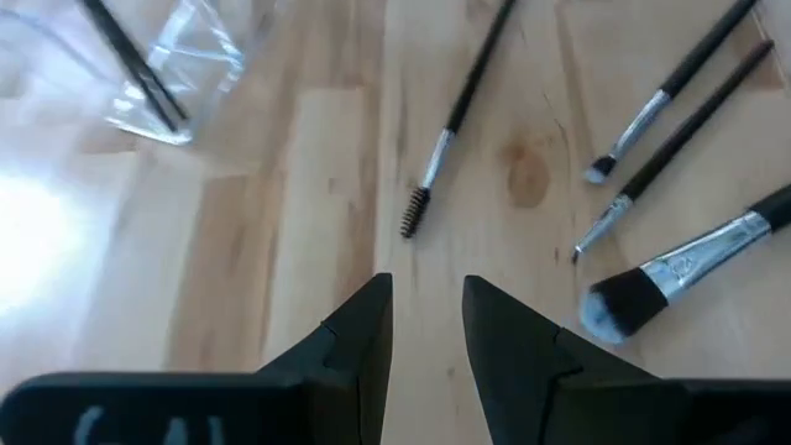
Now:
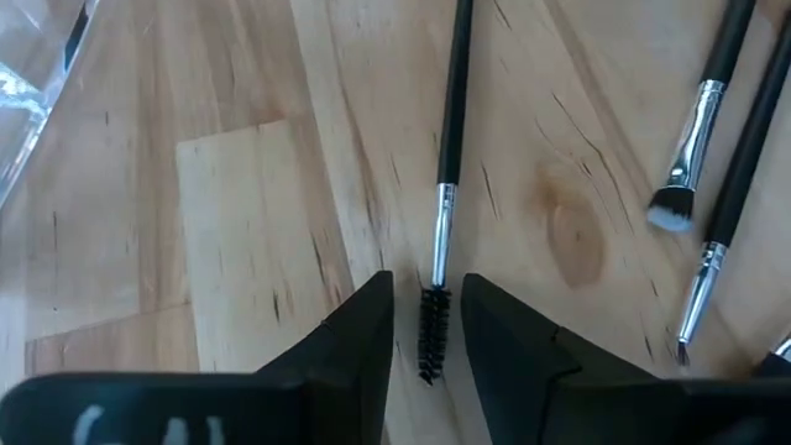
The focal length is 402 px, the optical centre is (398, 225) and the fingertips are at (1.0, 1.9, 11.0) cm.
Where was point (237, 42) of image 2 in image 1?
[348, 40]
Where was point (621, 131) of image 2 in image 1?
[585, 122]
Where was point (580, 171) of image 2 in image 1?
[546, 142]
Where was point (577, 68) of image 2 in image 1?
[567, 80]
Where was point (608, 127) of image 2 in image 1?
[576, 119]
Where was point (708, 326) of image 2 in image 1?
[602, 247]
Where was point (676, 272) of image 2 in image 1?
[591, 210]
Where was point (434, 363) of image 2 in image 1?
[411, 230]
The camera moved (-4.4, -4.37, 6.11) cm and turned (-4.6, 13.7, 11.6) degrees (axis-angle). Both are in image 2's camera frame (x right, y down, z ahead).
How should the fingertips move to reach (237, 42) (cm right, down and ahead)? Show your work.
Same point in image 1: (348, 40)
Lens distortion: small
Corrected for the turn = (348, 40) rotated by (4.6, -13.7, -11.6) degrees = (196, 10)
Parallax in x = 196 - 237 = -41 px
Pixels from centre = 196 - 398 = -202 px
Depth = (focal length * move right - pixels from centre * move ahead) / parallax = (402 * (-4.4) - (-202) * 6.11) / (-41) = (-1768.8 - (-1234.22)) / (-41) = -534.58 / (-41) = 13.0 cm
Right of the camera = (x - centre x) * depth / focal length = (237 - 398) * 13.0 / 402 = -5.2 cm
Down from the camera = (y - centre y) * depth / focal length = (42 - 225) * 13.0 / 402 = -5.9 cm
From the fingertips = (right, down, depth) - fingertips = (-5.2, -5.9, 13.0) - (1.0, 1.9, 11.0) = (-6.2, -7.8, 2.0) cm
Between the fingers? no
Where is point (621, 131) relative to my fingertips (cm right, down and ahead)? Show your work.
Same point in image 1: (585, 122)
Lens distortion: small
Corrected for the turn = (585, 122) rotated by (4.6, -13.7, -11.6) degrees = (456, 71)
Parallax in x = 456 - 621 = -165 px
Pixels from centre = 456 - 398 = 58 px
Depth = (focal length * move right - pixels from centre * move ahead) / parallax = (402 * (-4.4) - 58 * 6.11) / (-165) = (-1768.8 - 354.38) / (-165) = -2123.18 / (-165) = 12.9 cm
Right of the camera = (x - centre x) * depth / focal length = (621 - 398) * 12.9 / 402 = 7.2 cm
Down from the camera = (y - centre y) * depth / focal length = (131 - 225) * 12.9 / 402 = -3.0 cm
From the fingertips = (right, down, depth) - fingertips = (7.2, -3.0, 12.9) - (1.0, 1.9, 11.0) = (6.2, -4.9, 1.9) cm
Between the fingers? no
